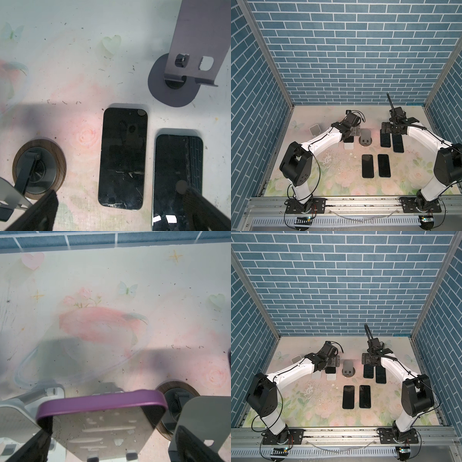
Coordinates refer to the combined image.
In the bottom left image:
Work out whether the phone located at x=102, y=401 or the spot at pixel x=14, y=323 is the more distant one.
The spot at pixel x=14, y=323 is the farther one.
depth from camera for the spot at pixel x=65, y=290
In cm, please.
28.6 cm or so.
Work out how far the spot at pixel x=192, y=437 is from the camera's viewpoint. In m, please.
0.076 m from the camera.
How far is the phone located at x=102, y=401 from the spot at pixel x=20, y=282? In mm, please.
They're about 343 mm apart.
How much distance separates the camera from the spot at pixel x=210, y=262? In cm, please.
Maybe 32.1 cm.
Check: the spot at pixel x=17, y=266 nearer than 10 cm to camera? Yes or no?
no
